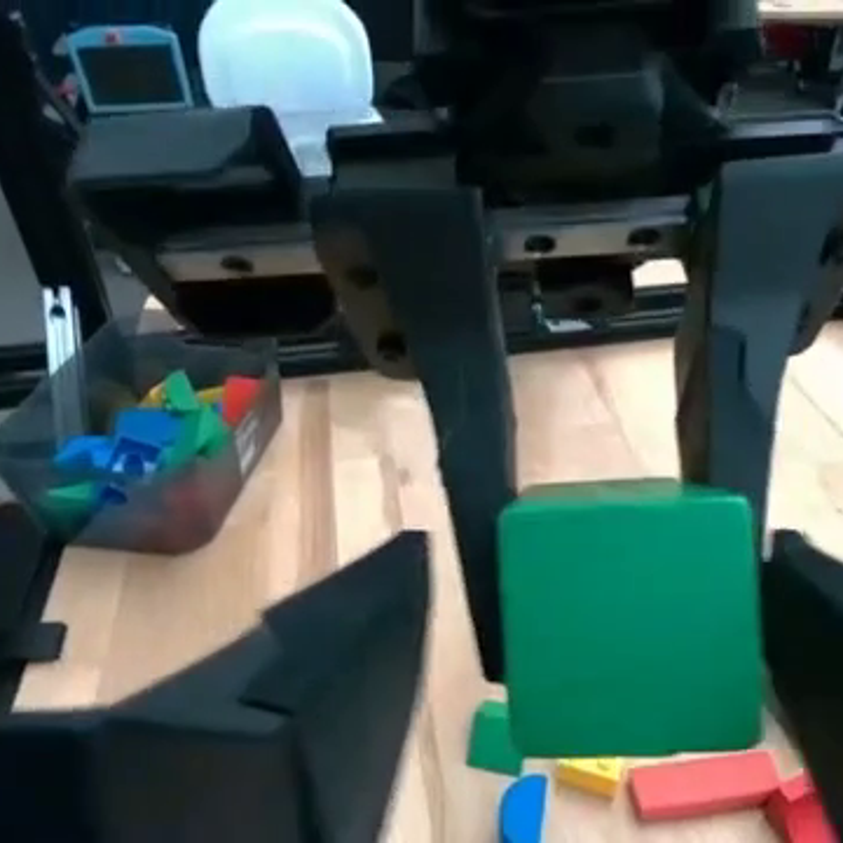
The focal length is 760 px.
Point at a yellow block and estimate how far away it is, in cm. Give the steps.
Position in the image: (593, 780)
Opposite edges: (556, 778), (619, 778)
Size in the image = 619 - 556 = 63 px
Actual size ≈ 3.4 cm
Depth = focal length × actual size / size in the image = 760 × 3.4 / 63 = 41.0 cm
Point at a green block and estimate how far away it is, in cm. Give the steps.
Position in the image: (628, 551)
Opposite edges: (504, 624), (756, 613)
Size in the image = √((756 - 504)² + (624 - 613)²) = 252 px
Actual size ≈ 3.0 cm
Depth = focal length × actual size / size in the image = 760 × 3.0 / 252 = 9.0 cm
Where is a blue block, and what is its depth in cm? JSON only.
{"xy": [525, 799], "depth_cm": 37.3}
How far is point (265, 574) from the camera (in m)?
0.512
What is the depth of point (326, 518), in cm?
55.6
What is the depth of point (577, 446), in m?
0.630
